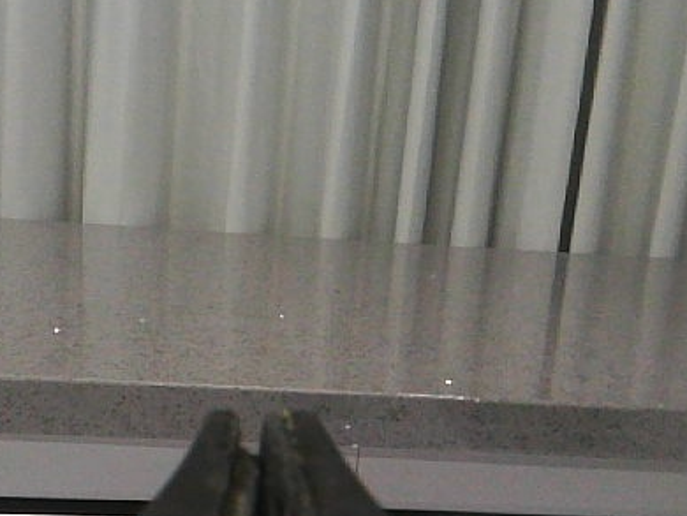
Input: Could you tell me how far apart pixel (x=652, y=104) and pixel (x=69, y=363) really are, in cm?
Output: The distance is about 94.1 centimeters.
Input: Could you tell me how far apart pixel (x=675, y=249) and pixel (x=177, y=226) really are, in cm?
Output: The distance is about 71.1 centimeters.
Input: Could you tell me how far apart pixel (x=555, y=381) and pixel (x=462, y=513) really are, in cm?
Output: The distance is about 12.1 centimeters.
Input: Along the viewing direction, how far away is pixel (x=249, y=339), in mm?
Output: Looks like 690 millimeters.
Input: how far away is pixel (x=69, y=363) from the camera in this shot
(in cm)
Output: Looks like 59.0 centimeters.
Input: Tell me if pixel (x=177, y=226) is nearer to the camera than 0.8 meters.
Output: no
